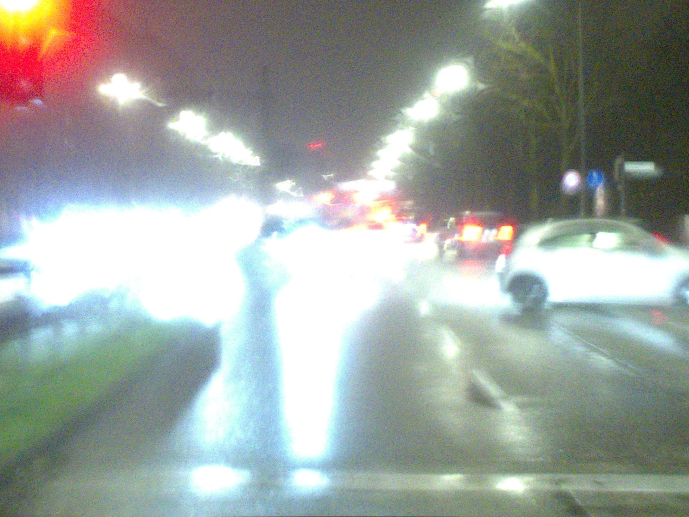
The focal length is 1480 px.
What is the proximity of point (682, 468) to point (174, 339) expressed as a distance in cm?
829

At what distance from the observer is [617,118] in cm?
5554

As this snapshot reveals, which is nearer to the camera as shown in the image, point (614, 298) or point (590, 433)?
point (590, 433)

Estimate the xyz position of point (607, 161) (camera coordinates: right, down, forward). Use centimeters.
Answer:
(994, -365, 5577)

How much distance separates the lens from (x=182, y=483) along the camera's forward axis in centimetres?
877

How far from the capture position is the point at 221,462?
948 cm

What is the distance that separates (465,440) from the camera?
34.4 feet

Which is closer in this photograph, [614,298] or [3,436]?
[3,436]

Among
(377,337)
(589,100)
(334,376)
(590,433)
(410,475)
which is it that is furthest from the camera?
(589,100)

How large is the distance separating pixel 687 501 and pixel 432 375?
21.6ft

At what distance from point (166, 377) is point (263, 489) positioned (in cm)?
595

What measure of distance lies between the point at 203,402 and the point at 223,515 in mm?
4881

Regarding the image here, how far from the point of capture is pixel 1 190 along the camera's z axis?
1210 centimetres

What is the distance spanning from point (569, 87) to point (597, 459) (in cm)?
5241

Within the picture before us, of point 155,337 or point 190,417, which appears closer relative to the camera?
point 190,417

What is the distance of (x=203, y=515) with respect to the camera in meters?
7.84

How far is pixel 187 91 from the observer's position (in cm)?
4882

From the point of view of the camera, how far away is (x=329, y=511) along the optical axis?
7.84 m

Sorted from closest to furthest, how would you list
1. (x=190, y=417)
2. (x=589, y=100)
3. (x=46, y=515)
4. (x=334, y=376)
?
1. (x=46, y=515)
2. (x=190, y=417)
3. (x=334, y=376)
4. (x=589, y=100)

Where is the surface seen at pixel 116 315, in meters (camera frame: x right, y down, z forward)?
(-2.63, 0.65, 17.01)

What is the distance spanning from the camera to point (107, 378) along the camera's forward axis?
12558 mm

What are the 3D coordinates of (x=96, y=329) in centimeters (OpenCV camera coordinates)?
(-263, 75, 1564)

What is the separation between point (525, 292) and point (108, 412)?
539 inches
